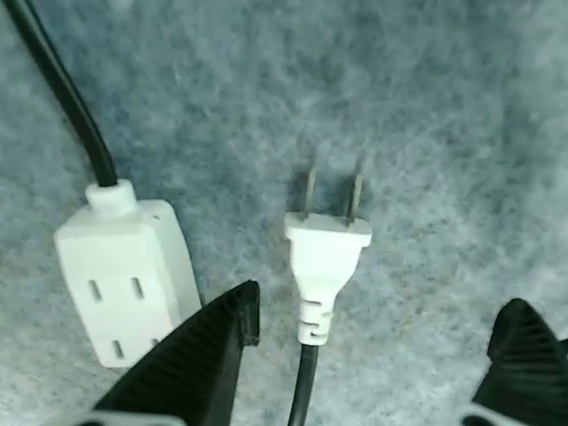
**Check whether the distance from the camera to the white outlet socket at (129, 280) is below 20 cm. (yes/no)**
Yes

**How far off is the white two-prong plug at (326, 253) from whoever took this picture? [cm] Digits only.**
10.8

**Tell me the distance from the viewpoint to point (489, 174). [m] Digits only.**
0.106

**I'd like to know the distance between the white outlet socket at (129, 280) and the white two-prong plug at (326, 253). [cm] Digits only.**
5.3

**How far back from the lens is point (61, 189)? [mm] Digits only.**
115

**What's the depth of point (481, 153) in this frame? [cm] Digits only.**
10.4

